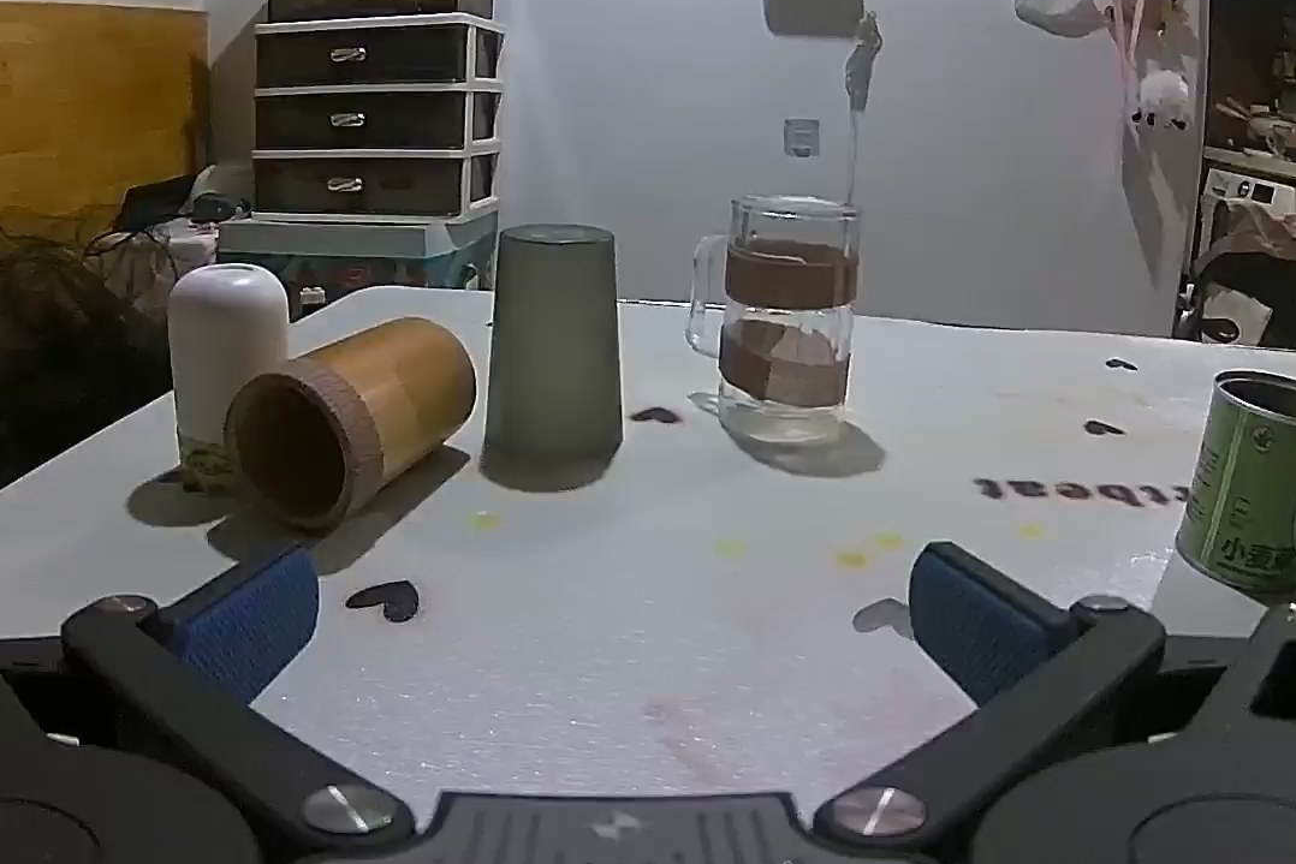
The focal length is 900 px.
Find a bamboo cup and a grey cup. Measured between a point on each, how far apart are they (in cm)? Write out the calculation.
Bamboo cup: at (352, 432), depth ≈ 34.8 cm
Grey cup: at (553, 357), depth ≈ 44.9 cm
Gap in the image plane ≈ 7.9 cm
Depth gap = 44.9 - 34.8 = 10.1 cm
Distance = √(gap in the image plane² + depth gap²) = √(7.9² + 10.1²) = 12.8 cm
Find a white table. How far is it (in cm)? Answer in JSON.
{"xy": [617, 666], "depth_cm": 28.8}
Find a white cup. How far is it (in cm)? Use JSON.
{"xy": [226, 357], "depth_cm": 38.1}
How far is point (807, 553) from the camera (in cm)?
36.7
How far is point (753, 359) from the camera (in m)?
0.48
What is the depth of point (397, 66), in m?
1.13
